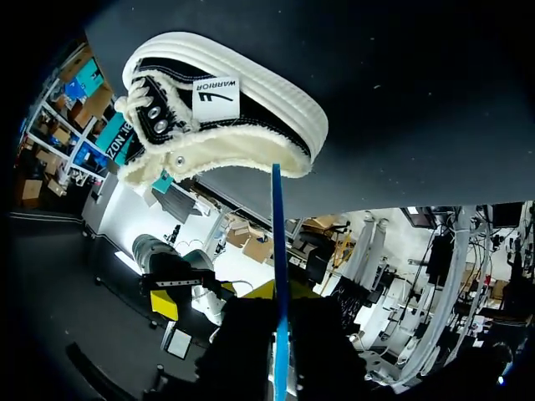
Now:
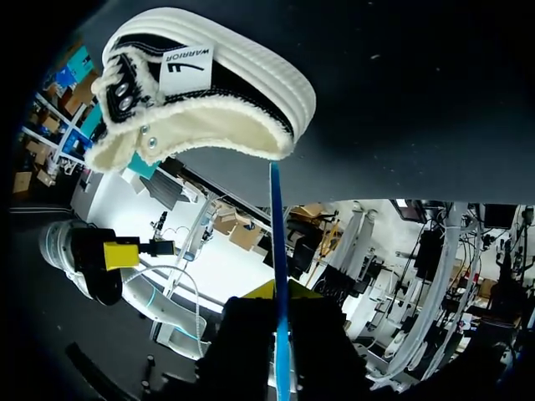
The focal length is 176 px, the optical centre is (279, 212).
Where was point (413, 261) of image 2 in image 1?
[424, 267]
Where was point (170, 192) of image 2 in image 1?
[182, 206]
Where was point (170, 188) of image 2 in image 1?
[183, 202]
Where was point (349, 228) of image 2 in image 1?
[362, 238]
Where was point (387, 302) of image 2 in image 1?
[400, 310]
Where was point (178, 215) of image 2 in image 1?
[191, 229]
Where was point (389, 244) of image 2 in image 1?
[402, 252]
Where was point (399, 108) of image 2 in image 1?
[399, 128]
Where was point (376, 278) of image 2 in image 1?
[389, 287]
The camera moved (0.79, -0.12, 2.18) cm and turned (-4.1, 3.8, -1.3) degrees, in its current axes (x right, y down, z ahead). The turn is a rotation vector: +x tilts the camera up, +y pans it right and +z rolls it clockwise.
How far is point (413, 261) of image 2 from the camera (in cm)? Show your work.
In image 1: (424, 267)
Lens distortion: too large to triangulate
Depth by eye: about 233.4 cm
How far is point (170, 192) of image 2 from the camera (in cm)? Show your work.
In image 1: (182, 206)
Lens distortion: too large to triangulate
Depth by eye: about 260.6 cm
